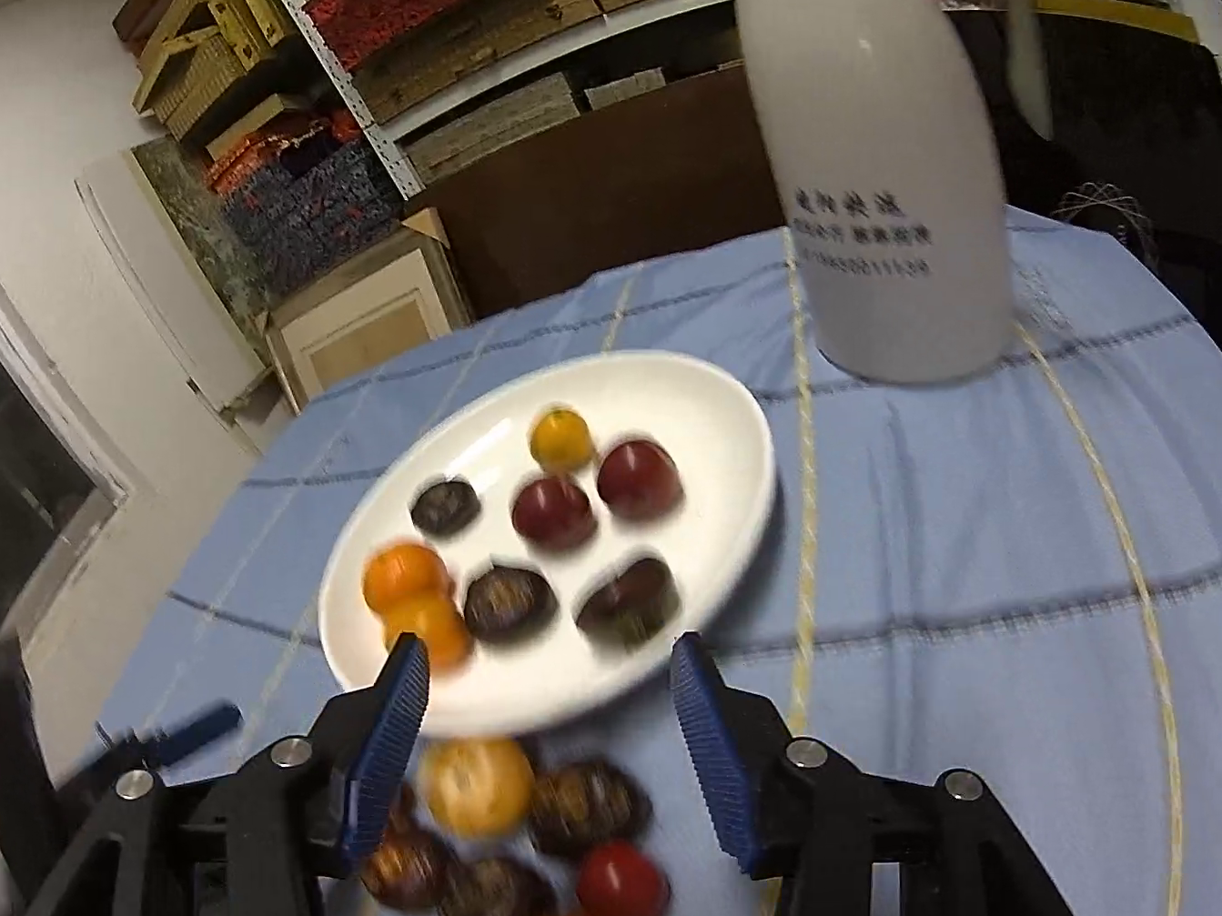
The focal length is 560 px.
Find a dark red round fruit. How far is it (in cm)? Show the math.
Pixel: (637, 485)
Endpoints: (612, 448), (663, 513)
Apparent span = √((663 − 612)² + (513 − 448)²) = 83 px
True span ≈ 3.9 cm
Depth = focal length × true span / apparent span = 560 × 3.9 / 83 = 26.3 cm
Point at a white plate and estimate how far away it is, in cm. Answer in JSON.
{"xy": [682, 403], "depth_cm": 30.9}
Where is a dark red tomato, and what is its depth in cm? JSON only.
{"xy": [621, 887], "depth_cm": 14.0}
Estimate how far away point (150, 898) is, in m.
0.04
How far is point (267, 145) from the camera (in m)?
1.16
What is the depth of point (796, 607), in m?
0.21
